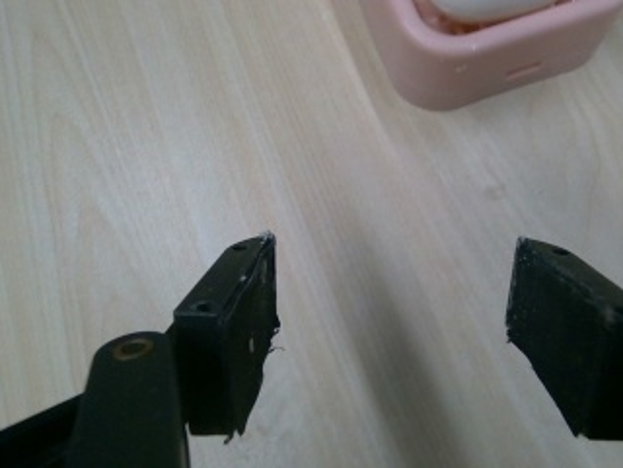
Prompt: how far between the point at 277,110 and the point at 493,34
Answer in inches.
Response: Approx. 3in

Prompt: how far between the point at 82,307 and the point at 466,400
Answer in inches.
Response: Approx. 6in

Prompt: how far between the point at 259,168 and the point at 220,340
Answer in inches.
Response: Approx. 4in

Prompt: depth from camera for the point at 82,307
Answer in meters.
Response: Approx. 0.16m

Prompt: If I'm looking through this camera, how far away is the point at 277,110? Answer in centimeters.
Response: Approx. 17cm

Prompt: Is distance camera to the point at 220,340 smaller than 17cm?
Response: Yes

